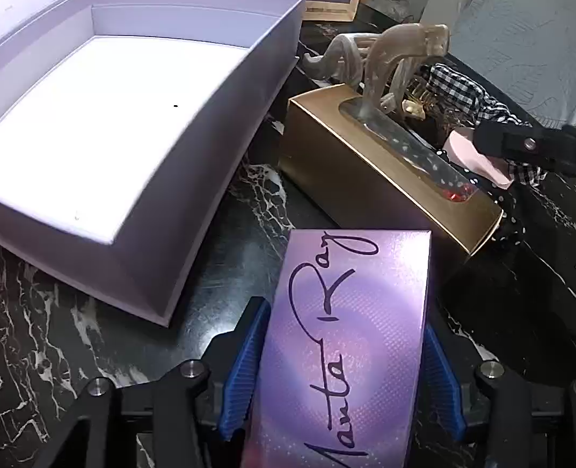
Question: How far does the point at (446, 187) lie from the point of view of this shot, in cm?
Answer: 11.8 centimetres

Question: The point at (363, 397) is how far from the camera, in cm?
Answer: 8.4 centimetres

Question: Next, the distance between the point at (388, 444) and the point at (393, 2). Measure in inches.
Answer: 79.3 inches

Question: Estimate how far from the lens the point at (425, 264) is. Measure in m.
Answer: 0.089 metres

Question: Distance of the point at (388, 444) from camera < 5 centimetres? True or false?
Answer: False

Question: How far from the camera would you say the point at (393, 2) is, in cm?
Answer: 145.5 centimetres

